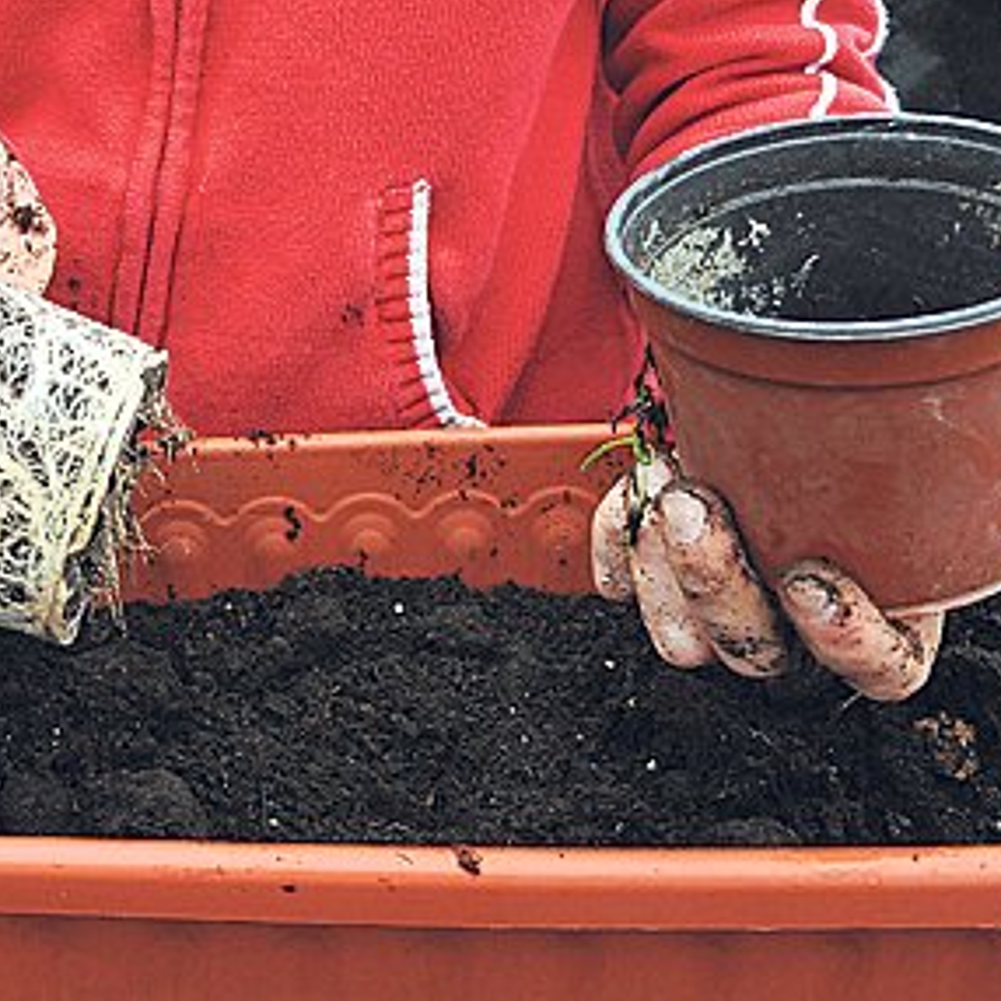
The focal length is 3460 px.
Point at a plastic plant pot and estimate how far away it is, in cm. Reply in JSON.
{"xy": [869, 337], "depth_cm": 83.5}
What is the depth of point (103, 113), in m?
1.140
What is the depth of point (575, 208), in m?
1.215
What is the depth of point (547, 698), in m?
0.983
